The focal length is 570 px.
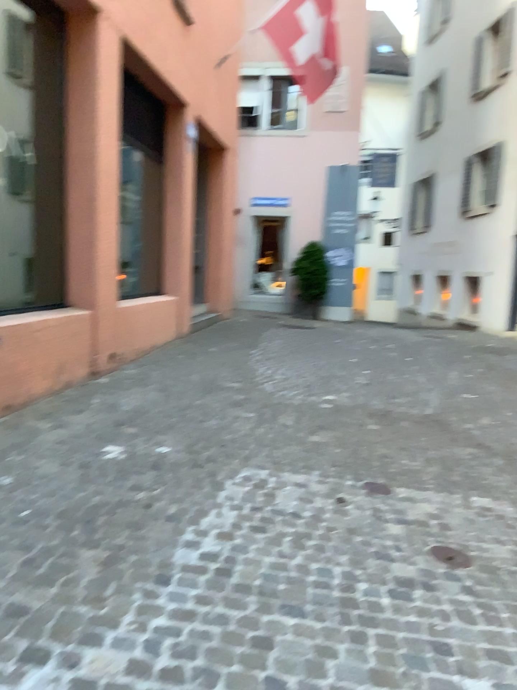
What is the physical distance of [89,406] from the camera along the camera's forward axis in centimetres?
453

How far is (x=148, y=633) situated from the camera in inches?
77.1

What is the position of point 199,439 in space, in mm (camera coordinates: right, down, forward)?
(-416, 727, 4086)

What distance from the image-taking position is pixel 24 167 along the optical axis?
4625 millimetres

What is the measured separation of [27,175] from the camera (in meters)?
4.67

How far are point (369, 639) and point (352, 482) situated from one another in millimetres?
1537

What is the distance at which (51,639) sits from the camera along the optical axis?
6.14ft

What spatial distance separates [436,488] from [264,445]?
121cm

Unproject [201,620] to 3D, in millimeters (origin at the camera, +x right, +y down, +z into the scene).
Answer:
(-201, 1021, 2068)

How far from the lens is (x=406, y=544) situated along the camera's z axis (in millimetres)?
2857

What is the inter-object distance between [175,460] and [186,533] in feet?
3.09

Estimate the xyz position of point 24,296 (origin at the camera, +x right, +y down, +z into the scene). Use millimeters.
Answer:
(-1955, -343, 4793)

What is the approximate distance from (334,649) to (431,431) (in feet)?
10.3

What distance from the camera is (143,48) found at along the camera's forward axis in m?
1.92

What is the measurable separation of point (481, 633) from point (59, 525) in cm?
185

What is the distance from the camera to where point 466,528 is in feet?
10.3

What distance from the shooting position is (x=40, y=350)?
182 inches

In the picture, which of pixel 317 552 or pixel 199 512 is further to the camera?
pixel 199 512

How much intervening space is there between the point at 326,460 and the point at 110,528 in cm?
172
